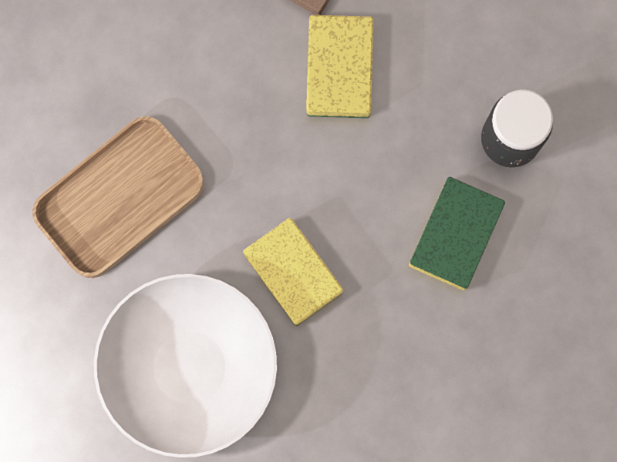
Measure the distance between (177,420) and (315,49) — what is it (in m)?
0.417

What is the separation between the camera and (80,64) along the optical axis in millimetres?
1701

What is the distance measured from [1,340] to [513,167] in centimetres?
57.3

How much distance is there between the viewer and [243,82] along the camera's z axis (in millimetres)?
1697

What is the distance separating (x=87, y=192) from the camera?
1.679 m

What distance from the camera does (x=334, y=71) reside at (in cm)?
166.8

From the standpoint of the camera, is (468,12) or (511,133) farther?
(468,12)

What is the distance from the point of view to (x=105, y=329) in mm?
1607

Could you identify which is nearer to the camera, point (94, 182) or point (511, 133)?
point (511, 133)

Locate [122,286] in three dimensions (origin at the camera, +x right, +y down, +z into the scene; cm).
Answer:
(-19.7, 5.8, 166.8)

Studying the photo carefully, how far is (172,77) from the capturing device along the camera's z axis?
5.572ft

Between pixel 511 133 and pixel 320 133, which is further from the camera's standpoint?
pixel 320 133

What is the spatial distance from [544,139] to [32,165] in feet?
1.781

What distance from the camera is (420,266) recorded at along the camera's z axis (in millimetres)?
1641

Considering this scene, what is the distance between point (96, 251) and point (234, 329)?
0.170 meters

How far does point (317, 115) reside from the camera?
5.532 feet

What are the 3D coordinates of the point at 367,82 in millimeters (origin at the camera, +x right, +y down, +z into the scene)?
(62, -158, 1667)
